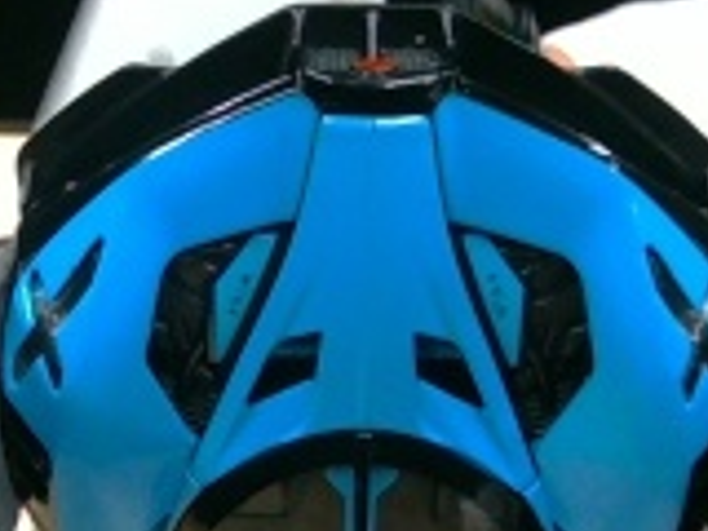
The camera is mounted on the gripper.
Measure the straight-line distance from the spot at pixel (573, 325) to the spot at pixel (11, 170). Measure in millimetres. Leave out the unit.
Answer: 436
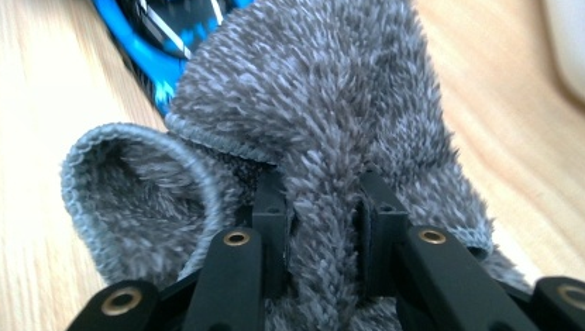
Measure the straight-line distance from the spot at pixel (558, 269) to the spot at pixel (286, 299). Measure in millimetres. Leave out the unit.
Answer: 112
